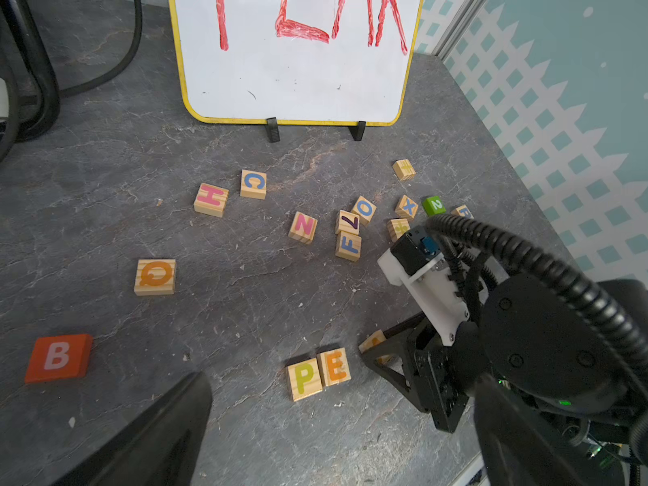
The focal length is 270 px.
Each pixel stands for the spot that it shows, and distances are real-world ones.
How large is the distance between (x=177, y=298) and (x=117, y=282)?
0.053 m

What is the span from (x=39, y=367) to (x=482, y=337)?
30.7cm

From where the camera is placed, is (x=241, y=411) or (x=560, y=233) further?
(x=560, y=233)

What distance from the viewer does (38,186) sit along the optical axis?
0.276m

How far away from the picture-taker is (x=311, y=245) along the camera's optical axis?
13.83 inches

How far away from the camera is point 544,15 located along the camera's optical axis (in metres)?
0.548

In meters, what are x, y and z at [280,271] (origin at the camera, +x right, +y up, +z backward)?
(-0.050, -0.031, -0.323)

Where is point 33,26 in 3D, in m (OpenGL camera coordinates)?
(-0.259, 0.181, -0.252)

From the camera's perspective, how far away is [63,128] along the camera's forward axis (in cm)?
30.5

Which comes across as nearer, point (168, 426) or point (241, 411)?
point (168, 426)

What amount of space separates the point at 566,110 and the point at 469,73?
26.6 cm

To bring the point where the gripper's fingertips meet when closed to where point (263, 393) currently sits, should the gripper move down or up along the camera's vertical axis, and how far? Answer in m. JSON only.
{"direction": "down", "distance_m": 0.087}

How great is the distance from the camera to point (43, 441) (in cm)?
21.2

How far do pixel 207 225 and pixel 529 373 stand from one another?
0.308 metres

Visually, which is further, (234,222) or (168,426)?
(234,222)

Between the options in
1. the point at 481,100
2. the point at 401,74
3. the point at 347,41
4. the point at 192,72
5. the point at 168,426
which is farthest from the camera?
the point at 481,100

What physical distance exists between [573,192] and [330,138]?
0.559 metres

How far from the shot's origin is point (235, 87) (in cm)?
33.8

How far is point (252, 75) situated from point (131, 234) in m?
0.224

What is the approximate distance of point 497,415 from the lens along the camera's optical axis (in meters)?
0.078

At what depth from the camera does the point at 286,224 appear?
35.1 cm

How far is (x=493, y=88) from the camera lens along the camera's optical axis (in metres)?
0.668

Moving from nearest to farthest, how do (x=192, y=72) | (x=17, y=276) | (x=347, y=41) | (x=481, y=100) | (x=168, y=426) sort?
(x=168, y=426) → (x=17, y=276) → (x=192, y=72) → (x=347, y=41) → (x=481, y=100)

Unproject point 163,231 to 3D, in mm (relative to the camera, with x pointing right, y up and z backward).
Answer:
(-169, 12, -298)

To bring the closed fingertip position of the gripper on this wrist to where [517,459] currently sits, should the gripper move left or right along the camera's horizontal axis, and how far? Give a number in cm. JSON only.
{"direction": "right", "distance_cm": 4.6}

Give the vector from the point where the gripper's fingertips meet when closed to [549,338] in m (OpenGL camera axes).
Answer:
(0.103, 0.005, -0.029)

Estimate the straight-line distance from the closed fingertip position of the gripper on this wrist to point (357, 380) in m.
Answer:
0.229
